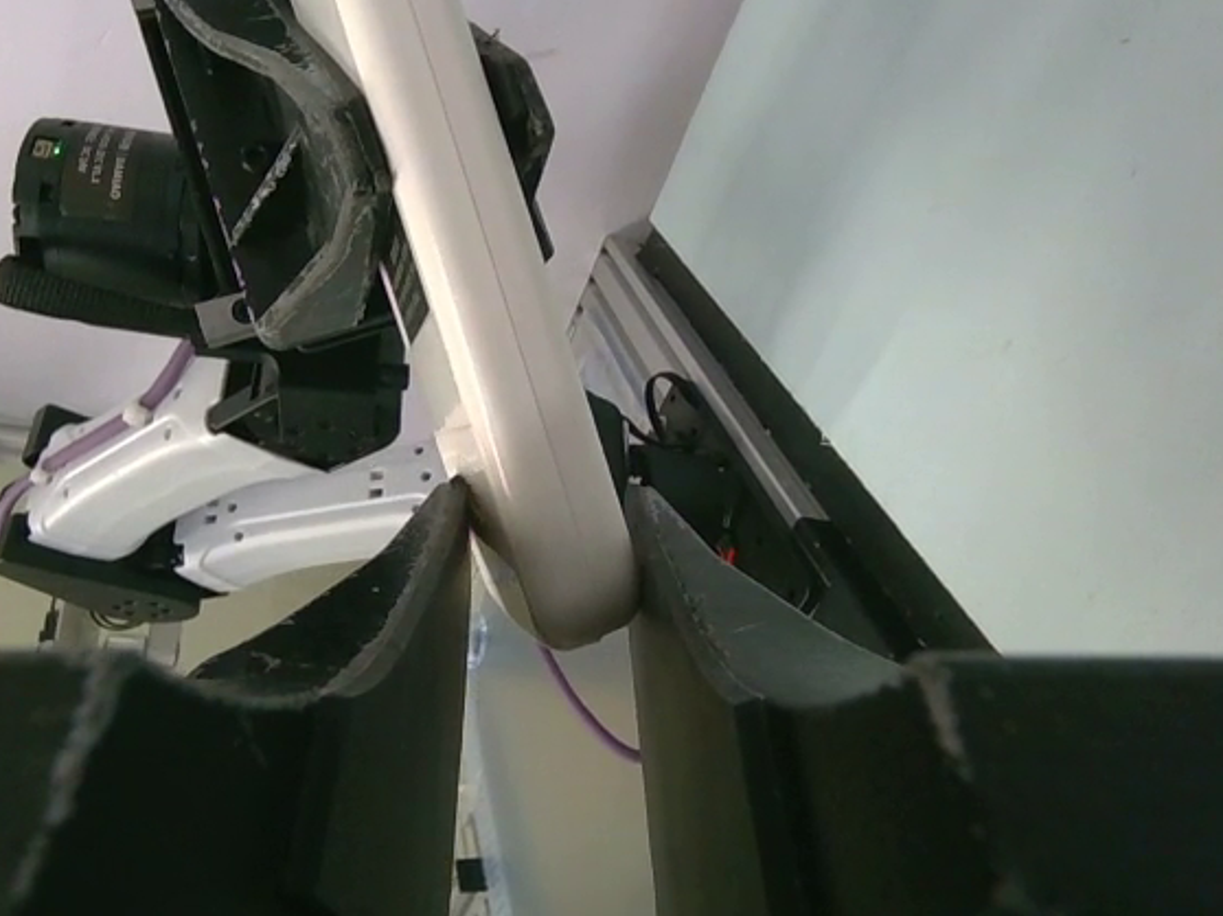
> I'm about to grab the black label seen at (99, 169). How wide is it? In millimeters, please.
~18 mm
